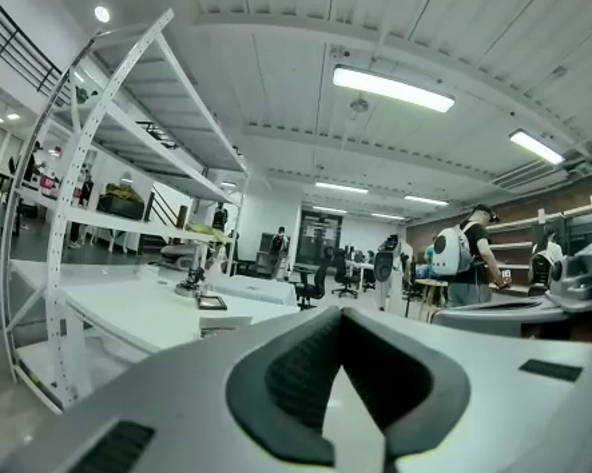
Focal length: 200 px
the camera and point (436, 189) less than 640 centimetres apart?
yes
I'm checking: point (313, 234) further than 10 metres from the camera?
no
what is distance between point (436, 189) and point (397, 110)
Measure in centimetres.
roughly 307.9 centimetres
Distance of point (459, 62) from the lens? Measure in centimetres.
roughly 100.3 centimetres
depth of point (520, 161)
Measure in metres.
roughly 2.014 metres
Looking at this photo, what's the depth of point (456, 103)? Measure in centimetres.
roughly 153.0 centimetres
